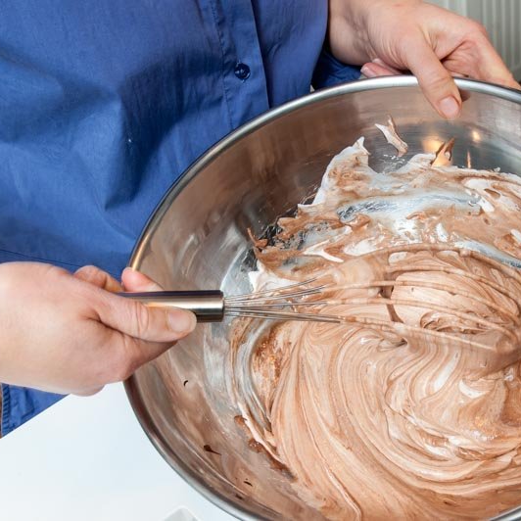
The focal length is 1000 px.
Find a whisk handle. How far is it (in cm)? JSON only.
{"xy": [185, 302], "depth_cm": 52.6}
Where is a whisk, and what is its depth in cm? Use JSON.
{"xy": [380, 294], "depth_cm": 69.3}
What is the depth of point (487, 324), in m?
0.661
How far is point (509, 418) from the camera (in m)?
0.607
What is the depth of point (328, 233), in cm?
70.8
